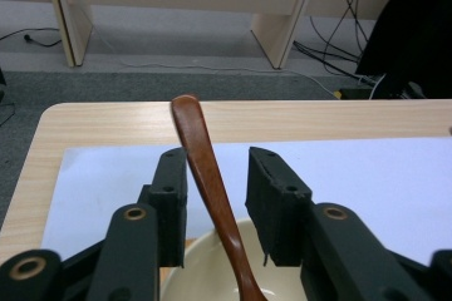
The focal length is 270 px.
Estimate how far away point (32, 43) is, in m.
1.629
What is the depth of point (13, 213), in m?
0.233
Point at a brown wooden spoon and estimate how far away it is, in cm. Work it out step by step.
Pixel: (187, 113)
Endpoints: (204, 203), (226, 196)
Apparent size = √((226 − 204)² + (203 − 196)²) = 23 px
True size ≈ 1.2 cm
Distance from the camera = focal length × true size ÷ apparent size = 270 × 1.2 ÷ 23 = 14.1 cm
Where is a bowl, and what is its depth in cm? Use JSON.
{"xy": [204, 281], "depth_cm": 15.3}
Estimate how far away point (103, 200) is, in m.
0.228
